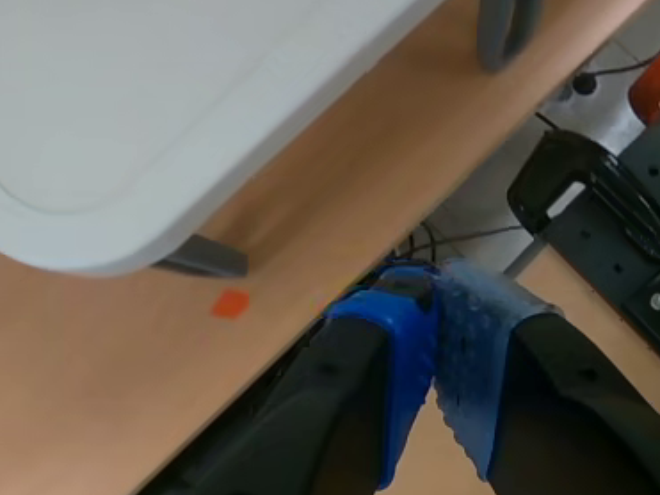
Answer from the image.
Checking: how far is the point at (59, 474) from my camera right now?
A: 12.1 centimeters
B: 50.7 centimeters
C: 24.7 centimeters
D: 103.9 centimeters
Answer:
B
Let me check the distance from the point at (360, 137) to the point at (203, 18).
A: 41.5 centimeters
B: 22.5 centimeters
Answer:
B
Depth estimate for the point at (347, 394), please.
A: 8.9 centimeters
B: 4.3 centimeters
Answer:
A
Report the point-to-point distance between the point at (59, 474) and the point at (194, 415).
A: 10.9 centimeters
B: 17.6 centimeters
Answer:
A
How long would a straight line from the point at (555, 111) to the point at (347, 394) be?
A: 118.0 centimeters
B: 255.8 centimeters
Answer:
A
